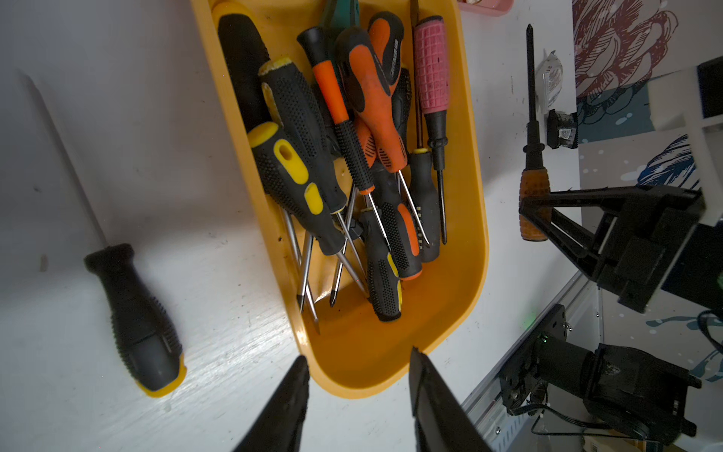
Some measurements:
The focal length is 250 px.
The gripper backs away from the yellow cap at pixel (168, 388) by moving to the right.
The yellow cap at pixel (168, 388) sits, compared with the box at pixel (372, 372), to the left in the photo.
